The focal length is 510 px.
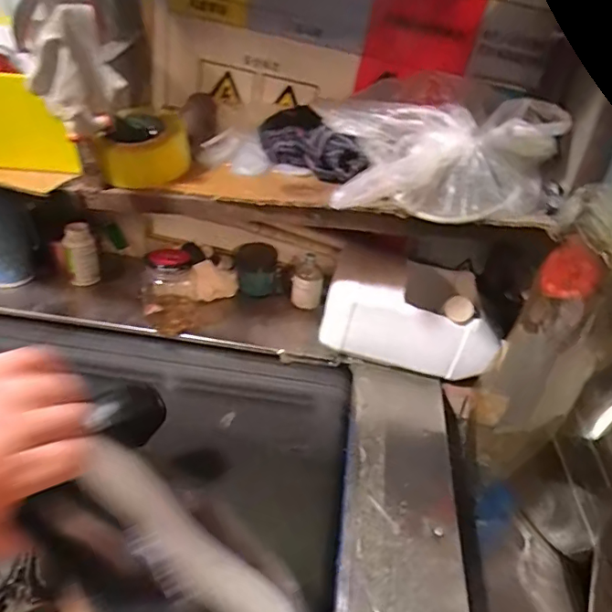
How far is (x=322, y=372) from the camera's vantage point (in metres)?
0.81

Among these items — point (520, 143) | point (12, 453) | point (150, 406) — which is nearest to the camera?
point (12, 453)

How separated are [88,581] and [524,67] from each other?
81.2 cm

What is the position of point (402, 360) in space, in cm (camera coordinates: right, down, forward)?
(14.8, 8.3, 78.9)

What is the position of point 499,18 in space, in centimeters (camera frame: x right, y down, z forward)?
(26.5, -39.4, 70.7)

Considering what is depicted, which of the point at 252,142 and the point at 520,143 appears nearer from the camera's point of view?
the point at 520,143

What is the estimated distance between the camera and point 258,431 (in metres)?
0.70

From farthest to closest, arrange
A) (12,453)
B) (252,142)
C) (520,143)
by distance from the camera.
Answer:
1. (252,142)
2. (520,143)
3. (12,453)

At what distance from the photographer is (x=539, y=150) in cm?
65.0

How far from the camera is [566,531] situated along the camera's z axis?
63.2 centimetres

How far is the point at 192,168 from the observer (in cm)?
75.4

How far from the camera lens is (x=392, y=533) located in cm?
57.2

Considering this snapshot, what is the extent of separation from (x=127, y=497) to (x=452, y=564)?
373mm

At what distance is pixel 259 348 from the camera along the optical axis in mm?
826

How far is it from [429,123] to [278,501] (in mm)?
481

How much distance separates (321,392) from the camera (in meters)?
0.78

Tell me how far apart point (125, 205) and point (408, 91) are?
0.40m

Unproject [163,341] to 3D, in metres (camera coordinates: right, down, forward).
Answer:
(-0.228, 0.056, 0.827)

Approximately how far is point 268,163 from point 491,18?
364 millimetres

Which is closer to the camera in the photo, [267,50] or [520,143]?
[520,143]

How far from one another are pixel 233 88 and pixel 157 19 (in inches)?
5.65

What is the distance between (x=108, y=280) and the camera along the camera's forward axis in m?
0.94
